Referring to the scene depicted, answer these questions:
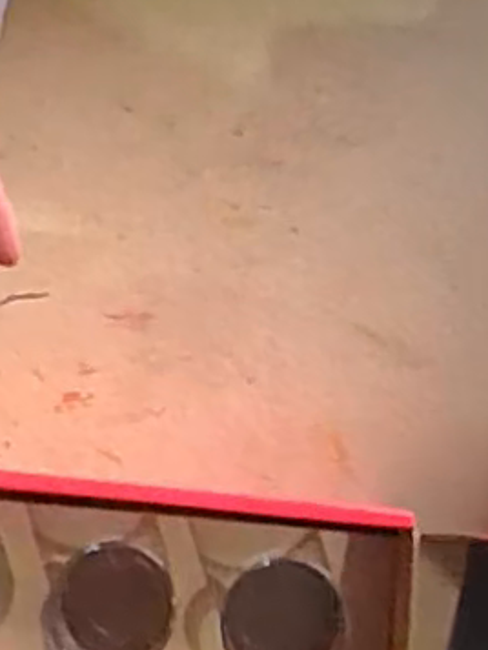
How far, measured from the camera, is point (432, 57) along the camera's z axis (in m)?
0.65

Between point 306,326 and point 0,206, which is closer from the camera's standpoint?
point 0,206

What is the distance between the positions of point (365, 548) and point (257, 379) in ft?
0.40

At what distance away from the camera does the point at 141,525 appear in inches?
21.81

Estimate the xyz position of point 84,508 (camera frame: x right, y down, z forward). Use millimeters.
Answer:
(-80, 92, 557)

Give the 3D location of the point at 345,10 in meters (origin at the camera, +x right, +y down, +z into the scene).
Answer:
(0.062, -0.194, 0.661)

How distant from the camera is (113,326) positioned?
634 millimetres

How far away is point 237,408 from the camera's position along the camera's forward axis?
62.0 centimetres

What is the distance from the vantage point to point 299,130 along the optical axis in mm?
646

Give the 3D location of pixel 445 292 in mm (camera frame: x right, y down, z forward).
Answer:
(119, -20, 640)

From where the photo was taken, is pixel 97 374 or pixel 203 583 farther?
pixel 97 374

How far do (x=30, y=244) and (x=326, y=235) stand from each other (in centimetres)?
17.4

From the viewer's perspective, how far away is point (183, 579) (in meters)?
0.55

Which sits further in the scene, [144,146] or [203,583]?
[144,146]

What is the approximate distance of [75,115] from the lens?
656 millimetres

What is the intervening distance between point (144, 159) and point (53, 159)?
54mm

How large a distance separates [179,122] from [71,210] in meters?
0.08

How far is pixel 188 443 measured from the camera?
62.6 cm

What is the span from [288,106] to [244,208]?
6.9 centimetres

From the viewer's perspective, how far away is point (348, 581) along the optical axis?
549mm

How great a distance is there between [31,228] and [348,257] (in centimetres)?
18.7
